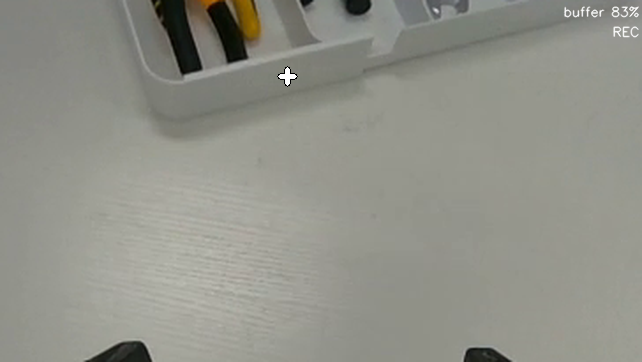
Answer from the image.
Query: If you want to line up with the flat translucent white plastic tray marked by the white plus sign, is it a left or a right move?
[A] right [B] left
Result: B
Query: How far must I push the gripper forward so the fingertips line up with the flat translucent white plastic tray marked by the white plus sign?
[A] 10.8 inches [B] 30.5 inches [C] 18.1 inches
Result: A
